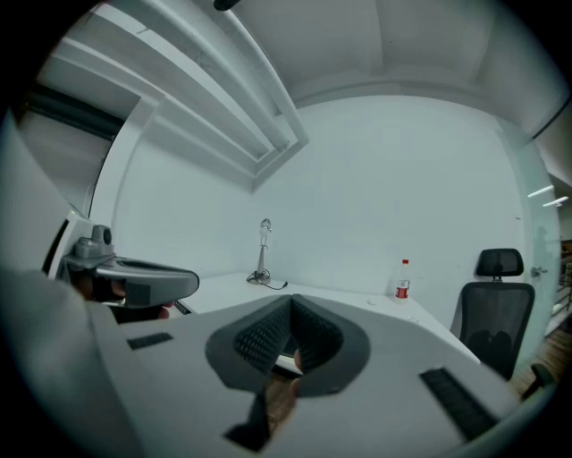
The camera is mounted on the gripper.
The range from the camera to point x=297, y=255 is 93.0 centimeters.
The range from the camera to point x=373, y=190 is 76.6 centimeters.
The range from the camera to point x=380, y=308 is 51.6 centimeters.
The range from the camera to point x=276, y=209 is 106.3 centimeters.
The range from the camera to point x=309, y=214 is 93.4 centimeters.
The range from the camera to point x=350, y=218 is 80.8 centimeters.
